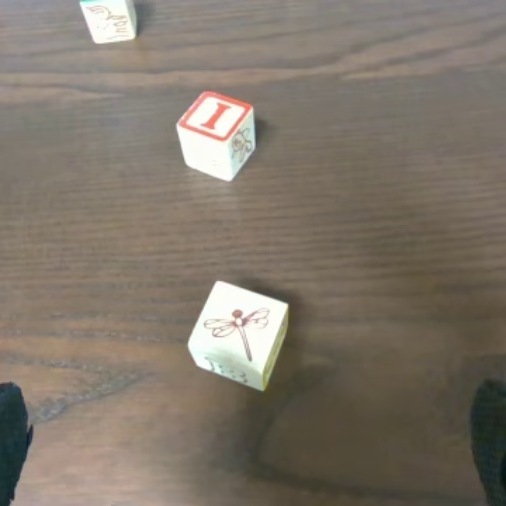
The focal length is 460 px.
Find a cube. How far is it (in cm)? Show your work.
Pixel: (238, 335)
Edge pixels: (199, 320), (278, 348)
Size in pixels = √((278 − 199)² + (348 − 320)²) = 84 px
Actual size ≈ 3.2 cm
Depth = focal length × actual size ÷ size in pixels = 460 × 3.2 ÷ 84 = 17.5 cm
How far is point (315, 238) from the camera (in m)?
0.225
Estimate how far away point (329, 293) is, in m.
0.210
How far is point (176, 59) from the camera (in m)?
0.305
